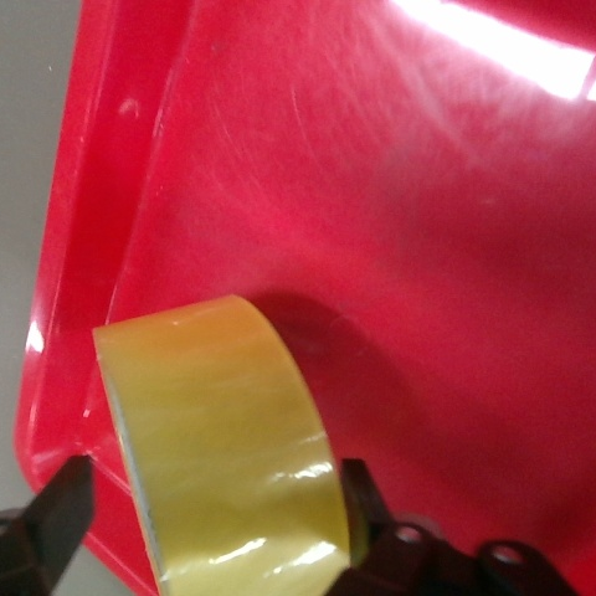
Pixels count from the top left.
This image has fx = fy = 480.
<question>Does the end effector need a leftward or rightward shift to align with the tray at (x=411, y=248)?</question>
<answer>Right.</answer>
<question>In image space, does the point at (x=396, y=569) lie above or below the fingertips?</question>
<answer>In the picture, the point at (x=396, y=569) is below the fingertips.</answer>
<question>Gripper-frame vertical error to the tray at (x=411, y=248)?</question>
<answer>Go 3 inches up.</answer>
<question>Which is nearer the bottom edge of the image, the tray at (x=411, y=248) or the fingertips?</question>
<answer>The fingertips are closer to the bottom edge than the tray at (x=411, y=248).</answer>
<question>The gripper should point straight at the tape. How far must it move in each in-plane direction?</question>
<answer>Right 0 inches, up 1 inch.</answer>
